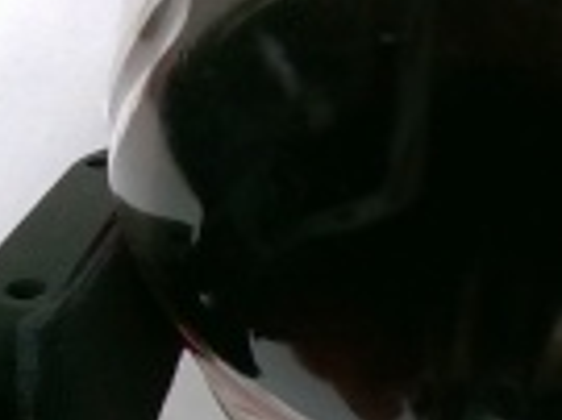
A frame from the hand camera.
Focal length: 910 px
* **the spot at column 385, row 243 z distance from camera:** 7 centimeters
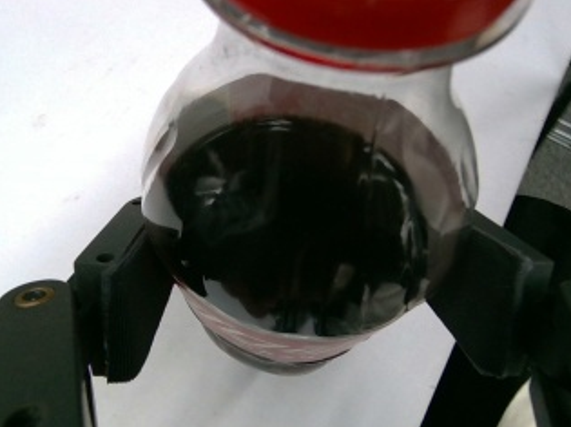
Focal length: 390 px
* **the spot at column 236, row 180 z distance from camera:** 7 centimeters
